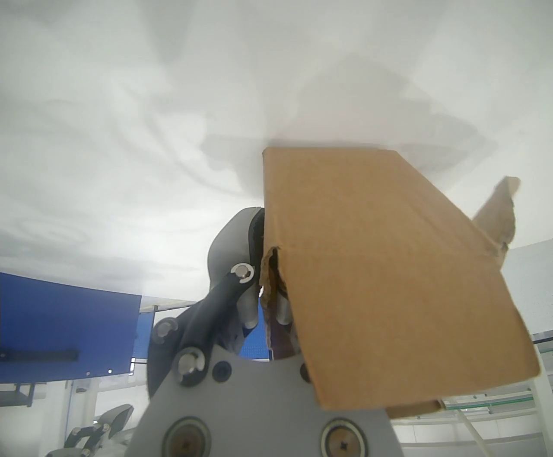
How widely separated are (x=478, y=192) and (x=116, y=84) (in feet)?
0.91

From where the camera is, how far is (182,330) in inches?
2.75

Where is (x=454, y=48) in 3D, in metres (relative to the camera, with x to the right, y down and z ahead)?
(0.078, -0.076, 0.078)

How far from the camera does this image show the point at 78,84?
0.268ft

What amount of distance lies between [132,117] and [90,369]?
589 mm

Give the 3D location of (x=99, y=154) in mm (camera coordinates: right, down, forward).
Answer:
(-100, -43, 117)

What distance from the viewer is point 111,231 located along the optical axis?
20.2cm

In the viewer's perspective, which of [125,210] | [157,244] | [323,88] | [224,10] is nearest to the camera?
[224,10]

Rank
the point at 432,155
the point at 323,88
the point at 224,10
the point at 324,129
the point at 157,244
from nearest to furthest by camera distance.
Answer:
the point at 224,10, the point at 323,88, the point at 324,129, the point at 432,155, the point at 157,244

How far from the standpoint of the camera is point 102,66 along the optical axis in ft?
0.25

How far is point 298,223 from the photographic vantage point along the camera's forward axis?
0.08 meters

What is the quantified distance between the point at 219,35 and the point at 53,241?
0.27 meters

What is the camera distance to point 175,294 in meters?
0.52

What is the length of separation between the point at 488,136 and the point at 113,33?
0.20m

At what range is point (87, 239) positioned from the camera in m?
0.21

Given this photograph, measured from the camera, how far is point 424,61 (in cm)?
8.3

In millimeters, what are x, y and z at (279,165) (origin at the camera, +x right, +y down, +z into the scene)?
(6, -33, 111)

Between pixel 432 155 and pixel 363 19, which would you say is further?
pixel 432 155

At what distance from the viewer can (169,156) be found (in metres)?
0.12

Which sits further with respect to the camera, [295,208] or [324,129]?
[324,129]

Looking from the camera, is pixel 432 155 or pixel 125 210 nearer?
pixel 432 155

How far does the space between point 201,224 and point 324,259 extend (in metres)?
0.16

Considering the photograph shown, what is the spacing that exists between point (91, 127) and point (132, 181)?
0.04 m
